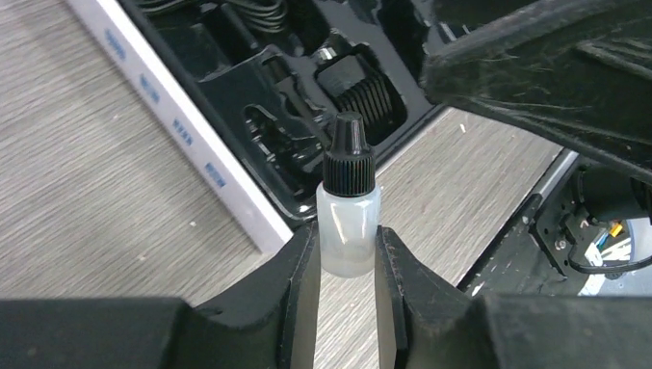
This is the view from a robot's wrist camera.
From where this photo was taken, how far away is the spot at x=183, y=131?
0.238 metres
Range to the spot at x=416, y=161?
0.350 metres
Note to self: check how much farther the spot at x=277, y=87 is from the camera than the spot at x=557, y=67.
0.151 metres
How far do you reckon the spot at x=183, y=131 is from the spot at x=152, y=62?
0.042 metres
Tell me the distance from the camera to the spot at x=152, y=62.
0.210 metres
Which is farther from the spot the photo was taken from, the spot at x=49, y=154 or the spot at x=372, y=124?
The spot at x=372, y=124
How far does the spot at x=277, y=87 sit from the spot at x=372, y=124?
0.070 metres
